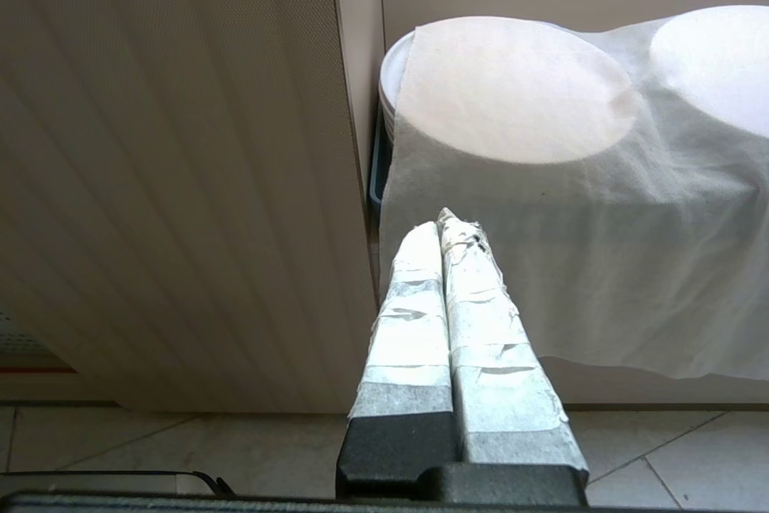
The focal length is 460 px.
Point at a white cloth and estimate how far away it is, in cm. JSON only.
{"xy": [668, 219], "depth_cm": 37.3}
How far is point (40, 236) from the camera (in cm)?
39.3
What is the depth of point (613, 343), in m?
0.511
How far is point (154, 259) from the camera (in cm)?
41.3
